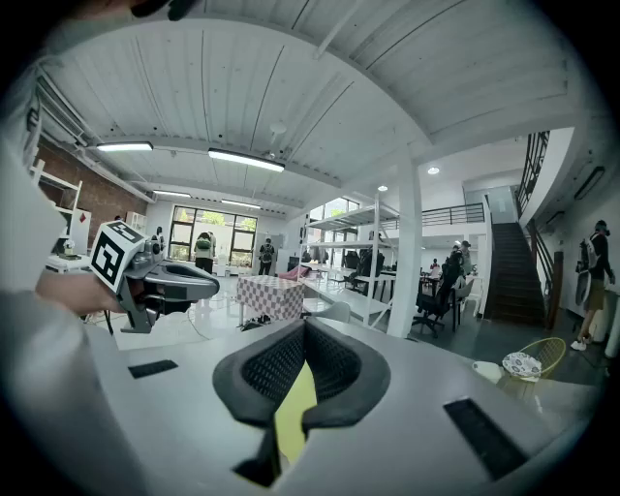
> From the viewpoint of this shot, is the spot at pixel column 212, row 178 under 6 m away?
yes
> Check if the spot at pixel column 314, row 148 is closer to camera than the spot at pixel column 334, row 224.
yes
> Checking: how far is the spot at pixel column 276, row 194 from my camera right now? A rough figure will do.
4.1 m
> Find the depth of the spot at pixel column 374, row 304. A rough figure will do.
1.8 m
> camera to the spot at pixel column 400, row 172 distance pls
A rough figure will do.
1.7 m
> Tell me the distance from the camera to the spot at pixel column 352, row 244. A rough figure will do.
1.9 m
